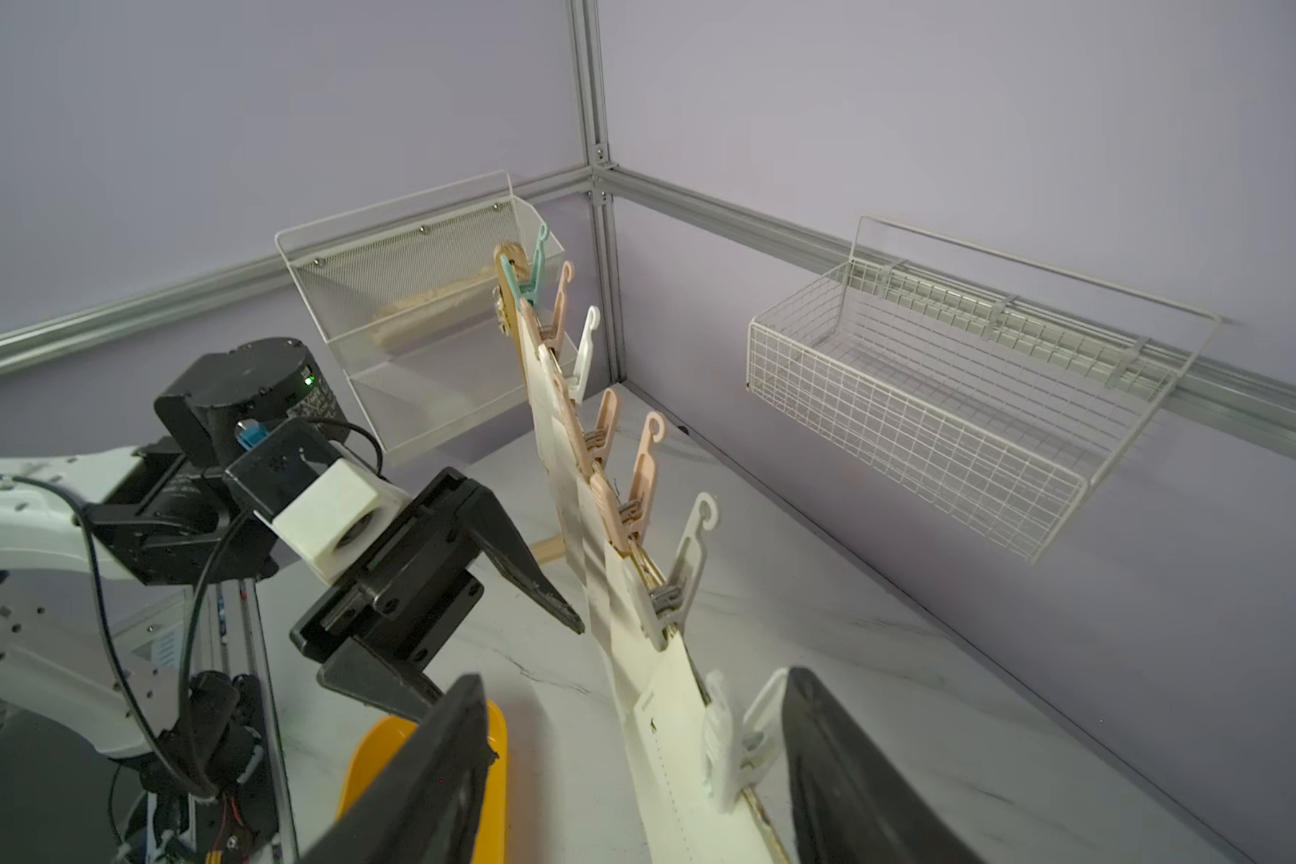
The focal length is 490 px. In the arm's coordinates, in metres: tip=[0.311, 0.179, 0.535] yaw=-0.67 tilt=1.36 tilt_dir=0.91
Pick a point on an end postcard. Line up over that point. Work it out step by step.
End postcard: at (675, 718)
Going straight down, the gripper lands: below the picture
Offset right in the picture ~ 0.014 m
Offset up in the picture ~ 0.044 m
Picture right, in the arm's axes = (cos(yaw), sin(yaw)) = (cos(-0.67), sin(-0.67)) = (0.784, -0.621)
Picture up, in the arm's axes = (-sin(yaw), cos(yaw)) = (0.621, 0.784)
Move = offset right * picture right + offset up * picture up = 0.014 * (0.784, -0.621) + 0.044 * (0.621, 0.784) = (0.038, 0.026) m
Target = tip + move = (0.311, 0.179) + (0.038, 0.026) = (0.349, 0.205) m
Length of the move = sqrt(0.038**2 + 0.026**2) = 0.046 m
Already lined up (within 0.02 m)? 0.046 >= 0.02, so no
